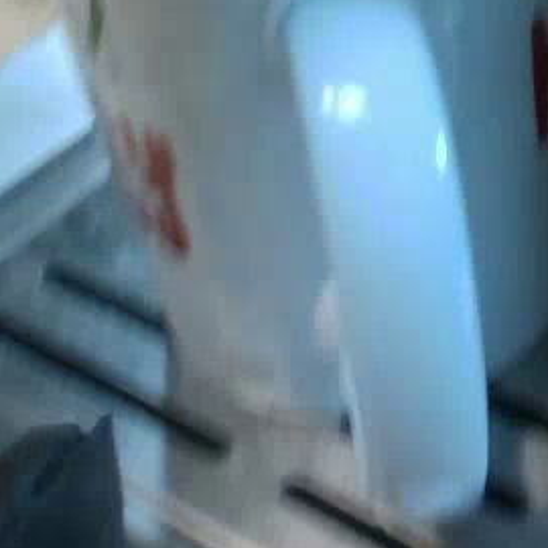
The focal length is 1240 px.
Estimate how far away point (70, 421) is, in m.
0.215
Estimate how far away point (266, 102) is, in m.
0.168
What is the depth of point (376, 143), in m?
0.135
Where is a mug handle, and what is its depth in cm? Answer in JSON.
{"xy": [388, 264], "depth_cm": 13.5}
